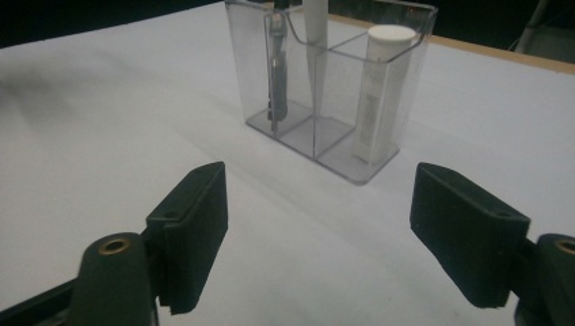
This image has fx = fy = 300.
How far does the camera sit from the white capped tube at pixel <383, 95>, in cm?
around 16.0 cm
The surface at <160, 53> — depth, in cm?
around 41.4 cm
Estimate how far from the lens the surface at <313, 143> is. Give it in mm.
around 212 mm
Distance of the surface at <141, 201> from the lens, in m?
around 0.198 m
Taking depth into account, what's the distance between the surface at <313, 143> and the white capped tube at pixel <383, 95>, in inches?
around 2.6 in
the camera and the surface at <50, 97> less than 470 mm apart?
yes
